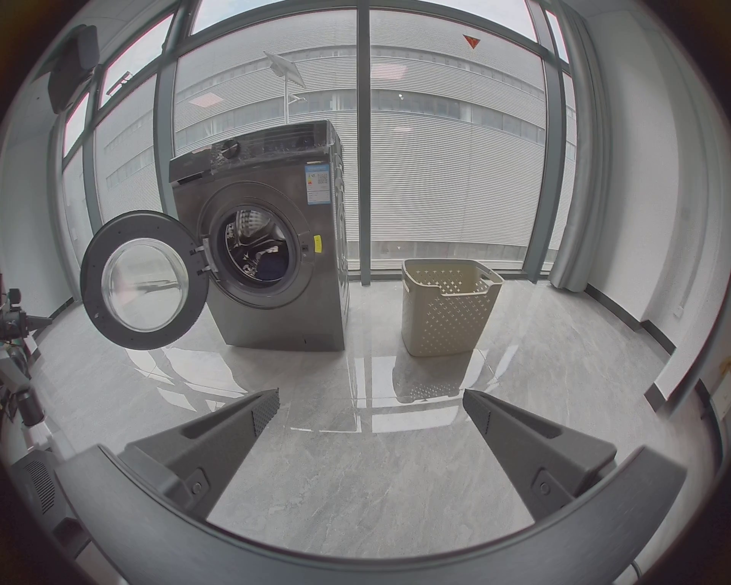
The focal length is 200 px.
Subtracting the depth of pixel (262, 156) from that of pixel (342, 273) gives 29.1 cm.
The distance from the camera to pixel (478, 375) is 69.9 cm.
The distance from the camera to pixel (432, 278) is 87.6 cm.
The picture puts pixel (242, 289) at a depth of 67.3 cm.
The depth of pixel (451, 171) is 112.2 cm.
Looking through the camera, pixel (488, 298) is about 66.5 cm away.
